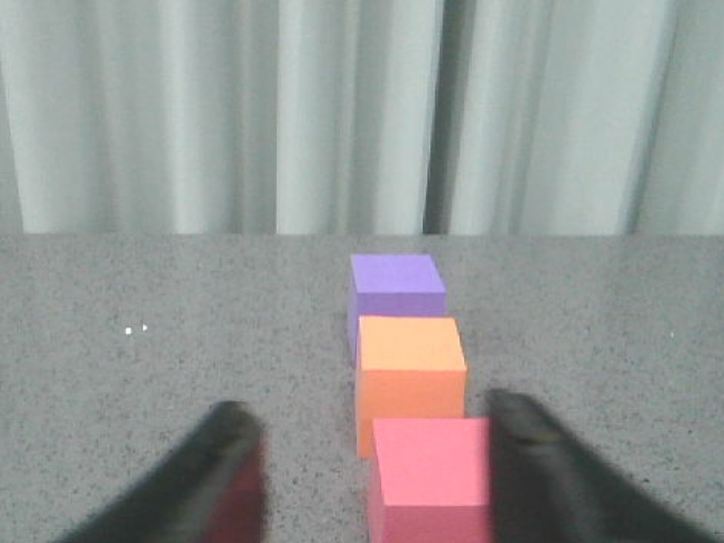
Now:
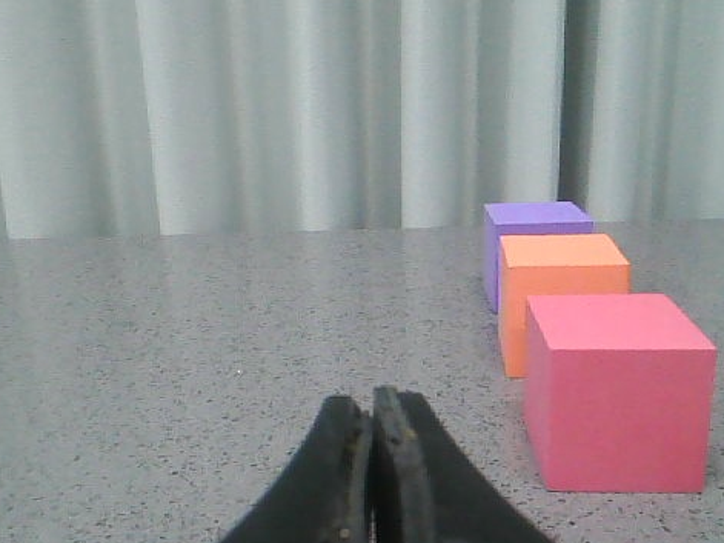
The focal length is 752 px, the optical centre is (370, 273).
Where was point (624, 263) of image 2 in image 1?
[463, 368]
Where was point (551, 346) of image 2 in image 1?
[385, 501]
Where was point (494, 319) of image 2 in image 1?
[352, 375]
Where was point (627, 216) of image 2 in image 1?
[487, 228]
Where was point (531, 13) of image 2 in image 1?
[407, 35]
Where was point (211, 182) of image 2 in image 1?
[78, 180]
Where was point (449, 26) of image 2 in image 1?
[327, 42]
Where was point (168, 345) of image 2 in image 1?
[34, 409]
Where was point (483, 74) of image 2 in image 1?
[359, 89]
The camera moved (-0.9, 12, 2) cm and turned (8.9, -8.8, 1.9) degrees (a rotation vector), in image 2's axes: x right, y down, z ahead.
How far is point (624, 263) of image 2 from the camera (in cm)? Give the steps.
Match in image 1: (463, 368)
Lens distortion: small
Without the rotation = (463, 368) rotated by (-8.9, 8.8, -1.9) degrees = (594, 490)
Disparity in y = 490 - 263 = 227 px
Pixels from centre = 490 - 273 = 217 px
Depth = (focal length * move down - pixels from centre * move ahead) / disparity = (752 * 12 - 217 * 2) / 227 = (9024 - 434) / 227 = 8590 / 227 = 37.8 cm
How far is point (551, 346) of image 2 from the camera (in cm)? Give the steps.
Match in image 1: (385, 501)
Lens distortion: small
Without the rotation = (385, 501) rotated by (-8.9, 8.8, -1.9) degrees = (517, 639)
Disparity in y = 639 - 346 = 293 px
Pixels from centre = 639 - 273 = 366 px
Depth = (focal length * move down - pixels from centre * move ahead) / disparity = (752 * 12 - 366 * 2) / 293 = (9024 - 732) / 293 = 8292 / 293 = 28.3 cm
